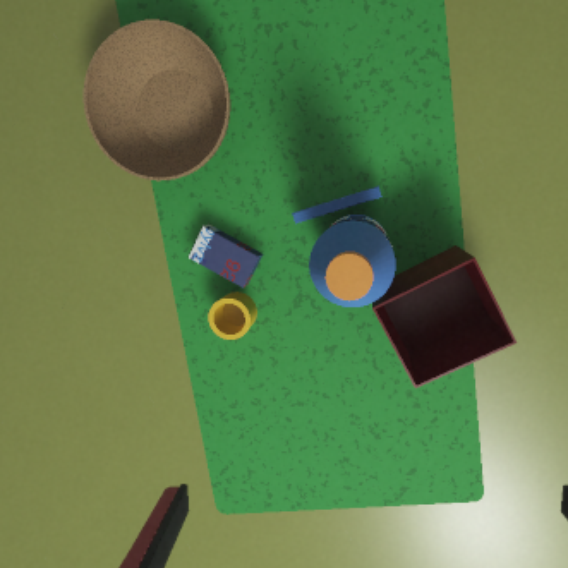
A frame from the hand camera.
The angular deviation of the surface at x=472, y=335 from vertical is 0 degrees.
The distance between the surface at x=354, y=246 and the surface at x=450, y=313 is 6.9 in.
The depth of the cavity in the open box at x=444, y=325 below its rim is 3.1 in.
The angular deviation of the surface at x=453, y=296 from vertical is 90 degrees.
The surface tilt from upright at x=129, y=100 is 46 degrees.
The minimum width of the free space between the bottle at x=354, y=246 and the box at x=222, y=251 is 2.3 in.
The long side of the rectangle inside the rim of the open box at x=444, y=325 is 3.3 in.
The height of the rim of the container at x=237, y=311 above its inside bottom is 1.1 in.
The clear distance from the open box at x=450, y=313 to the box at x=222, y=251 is 4.3 in.
